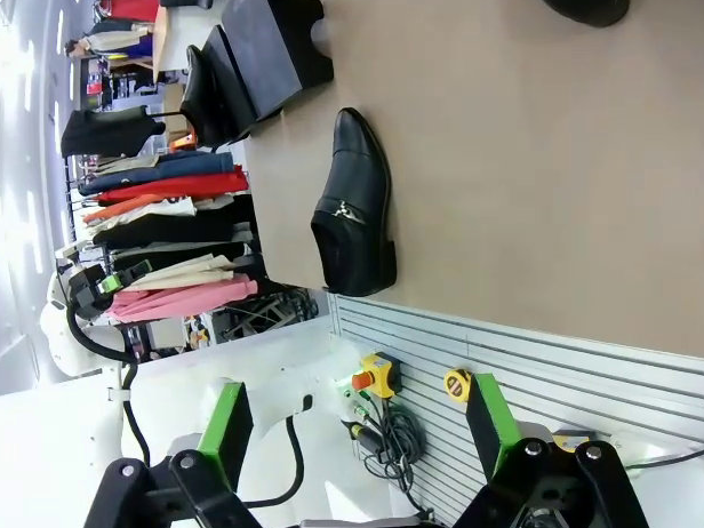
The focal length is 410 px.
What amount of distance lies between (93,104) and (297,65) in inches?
364.84

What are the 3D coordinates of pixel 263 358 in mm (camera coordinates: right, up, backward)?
(-451, -479, -2040)

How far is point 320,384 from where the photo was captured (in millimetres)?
950

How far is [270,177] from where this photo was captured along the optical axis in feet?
3.16

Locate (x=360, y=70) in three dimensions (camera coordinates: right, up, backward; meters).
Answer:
(0.013, 0.289, -0.573)

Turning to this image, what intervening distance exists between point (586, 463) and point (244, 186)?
203.1 centimetres

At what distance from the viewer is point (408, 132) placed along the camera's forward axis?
1.689ft

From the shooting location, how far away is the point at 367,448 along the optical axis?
41.64 inches

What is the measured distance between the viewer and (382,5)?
0.49 m

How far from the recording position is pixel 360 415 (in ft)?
3.23

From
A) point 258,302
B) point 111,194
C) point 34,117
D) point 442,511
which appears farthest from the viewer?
point 34,117

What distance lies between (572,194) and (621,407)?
31.9cm

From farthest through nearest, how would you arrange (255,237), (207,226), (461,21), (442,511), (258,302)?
(258,302) > (255,237) > (207,226) > (442,511) > (461,21)

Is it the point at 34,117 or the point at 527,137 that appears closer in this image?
the point at 527,137

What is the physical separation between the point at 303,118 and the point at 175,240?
1.27 metres

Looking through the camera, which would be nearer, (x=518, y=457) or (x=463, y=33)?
(x=518, y=457)

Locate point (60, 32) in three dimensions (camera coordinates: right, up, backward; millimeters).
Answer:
(-5186, 4129, -5187)

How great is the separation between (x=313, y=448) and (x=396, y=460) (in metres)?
0.41

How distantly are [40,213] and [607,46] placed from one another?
658.7cm

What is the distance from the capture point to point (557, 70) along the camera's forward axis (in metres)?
0.32

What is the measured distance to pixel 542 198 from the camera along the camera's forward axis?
37.0 cm

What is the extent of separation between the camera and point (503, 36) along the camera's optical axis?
1.163 feet

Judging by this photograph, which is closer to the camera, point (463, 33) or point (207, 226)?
point (463, 33)
